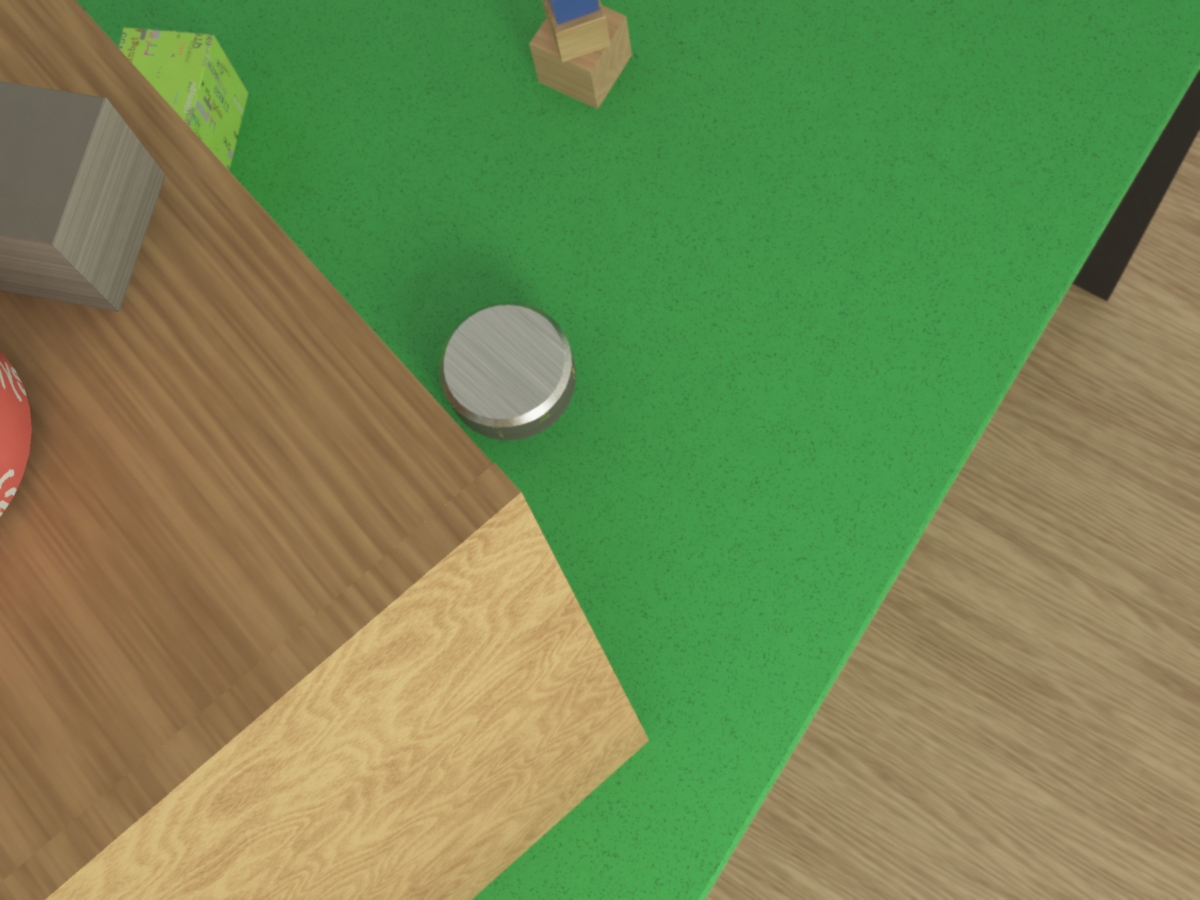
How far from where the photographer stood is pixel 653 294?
1.02 metres

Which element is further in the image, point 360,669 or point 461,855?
point 461,855

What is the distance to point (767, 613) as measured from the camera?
3.098ft

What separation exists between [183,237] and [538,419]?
1.685 ft

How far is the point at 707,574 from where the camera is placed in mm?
956

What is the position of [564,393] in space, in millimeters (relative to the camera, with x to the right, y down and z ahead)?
(-22, -36, 973)

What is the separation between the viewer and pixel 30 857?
0.41 meters

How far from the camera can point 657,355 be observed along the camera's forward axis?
1.00 m

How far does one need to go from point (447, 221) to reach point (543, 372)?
0.15m

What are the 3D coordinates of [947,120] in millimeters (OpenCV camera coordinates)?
(233, -221, 1035)

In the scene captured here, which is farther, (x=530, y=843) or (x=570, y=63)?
(x=570, y=63)

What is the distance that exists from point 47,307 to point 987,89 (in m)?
0.74

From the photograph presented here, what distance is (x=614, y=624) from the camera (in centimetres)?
95.2

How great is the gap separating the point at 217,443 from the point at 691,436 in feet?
1.86

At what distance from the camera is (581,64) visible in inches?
40.22

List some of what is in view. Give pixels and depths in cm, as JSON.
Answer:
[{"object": "can", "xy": [508, 371], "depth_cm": 97.2}]

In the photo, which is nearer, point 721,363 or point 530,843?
point 530,843

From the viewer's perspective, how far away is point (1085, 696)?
5.885 ft
